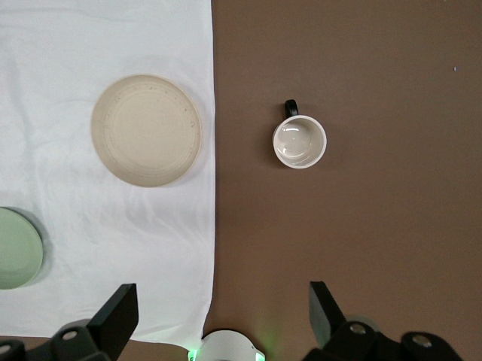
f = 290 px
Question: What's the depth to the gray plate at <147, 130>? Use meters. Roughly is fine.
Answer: 0.60 meters

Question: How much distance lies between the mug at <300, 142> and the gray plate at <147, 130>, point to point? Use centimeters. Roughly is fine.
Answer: 32 centimeters

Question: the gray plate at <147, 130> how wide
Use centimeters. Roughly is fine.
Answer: 22 centimeters

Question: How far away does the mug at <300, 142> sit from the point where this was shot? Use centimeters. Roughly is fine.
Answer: 60 centimeters

